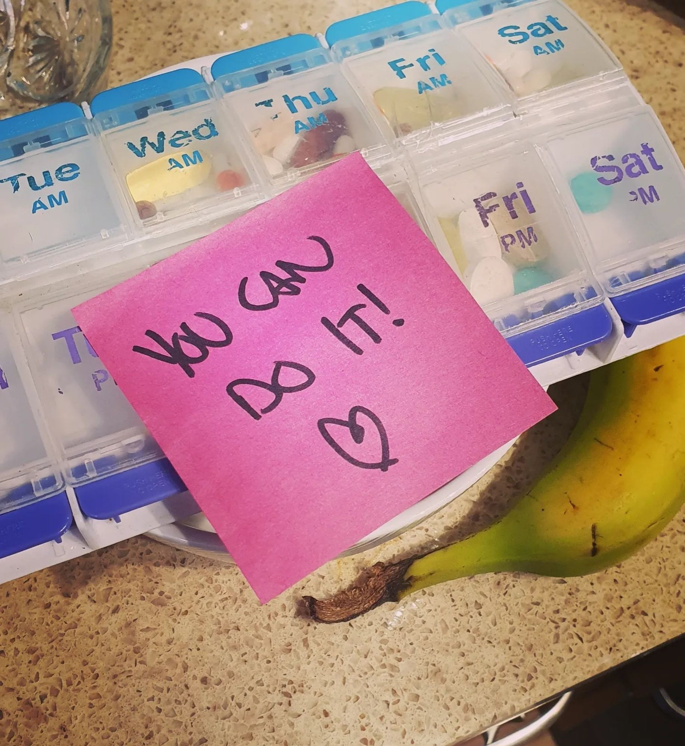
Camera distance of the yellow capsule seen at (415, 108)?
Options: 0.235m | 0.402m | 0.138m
0.235m
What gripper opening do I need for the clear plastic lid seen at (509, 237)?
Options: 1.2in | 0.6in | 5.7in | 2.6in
1.2in
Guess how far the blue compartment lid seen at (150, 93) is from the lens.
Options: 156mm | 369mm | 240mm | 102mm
240mm
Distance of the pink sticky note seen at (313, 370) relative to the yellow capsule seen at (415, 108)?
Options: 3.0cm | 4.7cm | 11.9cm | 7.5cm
7.5cm
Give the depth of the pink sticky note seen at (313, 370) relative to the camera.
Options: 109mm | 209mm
209mm
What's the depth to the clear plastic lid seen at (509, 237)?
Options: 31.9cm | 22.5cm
22.5cm
